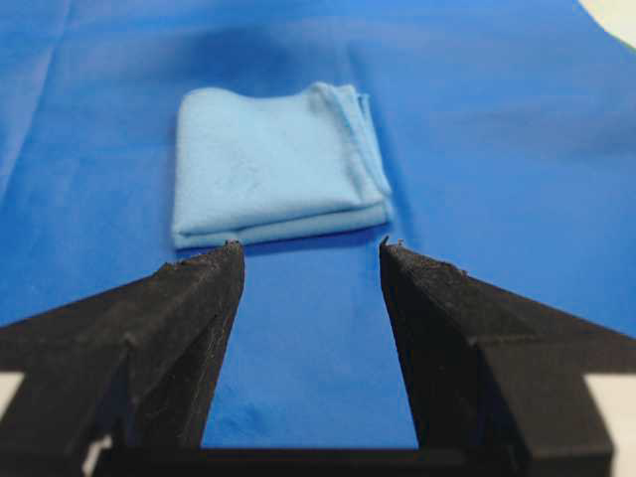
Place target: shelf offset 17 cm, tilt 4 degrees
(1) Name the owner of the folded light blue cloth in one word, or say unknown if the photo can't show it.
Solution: Unknown
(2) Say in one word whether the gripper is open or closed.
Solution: Open
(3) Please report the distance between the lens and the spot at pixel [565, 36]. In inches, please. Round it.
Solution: 23 in
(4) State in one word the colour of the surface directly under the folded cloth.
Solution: Blue
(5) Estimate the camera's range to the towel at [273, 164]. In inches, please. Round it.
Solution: 17 in
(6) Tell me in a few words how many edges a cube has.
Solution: 12 edges
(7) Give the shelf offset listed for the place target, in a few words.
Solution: 17 cm
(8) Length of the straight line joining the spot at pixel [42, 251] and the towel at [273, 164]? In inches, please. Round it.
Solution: 7 in
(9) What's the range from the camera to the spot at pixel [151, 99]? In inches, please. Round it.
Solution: 21 in
